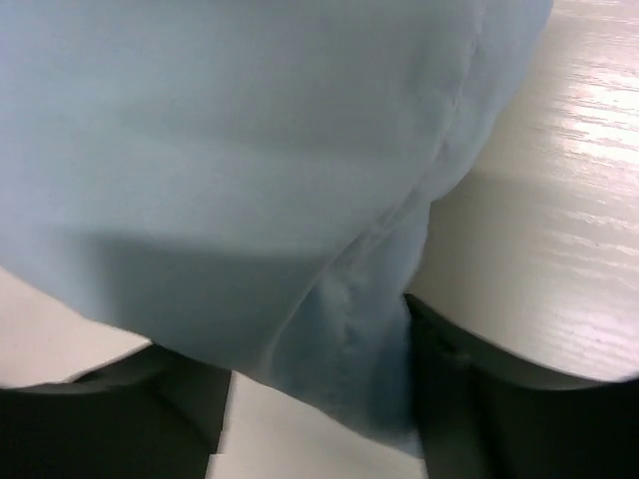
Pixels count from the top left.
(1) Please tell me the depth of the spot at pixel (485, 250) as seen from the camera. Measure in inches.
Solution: 5.1in.
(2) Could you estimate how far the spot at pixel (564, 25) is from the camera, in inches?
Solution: 4.1in.
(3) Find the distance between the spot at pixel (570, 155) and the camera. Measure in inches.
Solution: 4.4in.
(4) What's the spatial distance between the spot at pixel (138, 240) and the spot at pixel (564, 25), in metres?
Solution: 0.121m.
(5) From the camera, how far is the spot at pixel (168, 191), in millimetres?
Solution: 84mm.
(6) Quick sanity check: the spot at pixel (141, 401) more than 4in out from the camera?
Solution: No.
